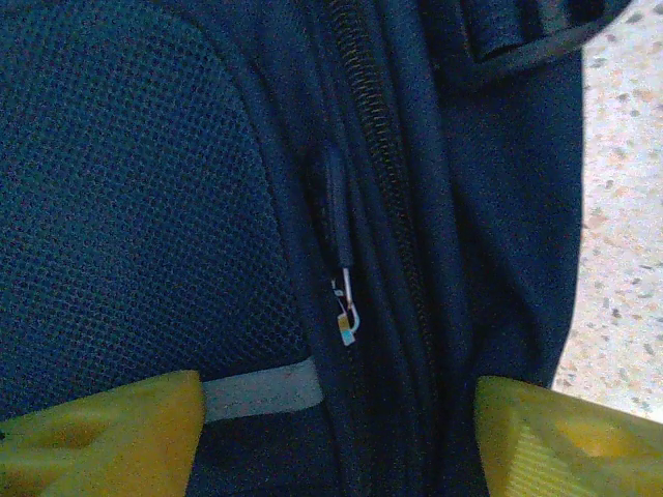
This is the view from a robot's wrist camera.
sideways move to the zip located at x=387, y=161 (centimeters; count right as positive): +1.2
forward gap from the fingertips along the approach axis to the zip located at x=387, y=161 (centimeters): 3.0
L/R of the grey strip located at x=286, y=388 w.r.t. gripper: left
the bag located at x=309, y=204 depth along approach from the jaw tips (centimeters): 1.5
required vertical gripper shift to the bag located at x=309, y=204, wrist frame (centimeters; positive means down): -4.1
distance camera to the grey strip located at x=286, y=388 (centimeters): 8.6
the bag located at x=309, y=204 offset left or right of the fingertips (centimeters; count right as positive): -0.6
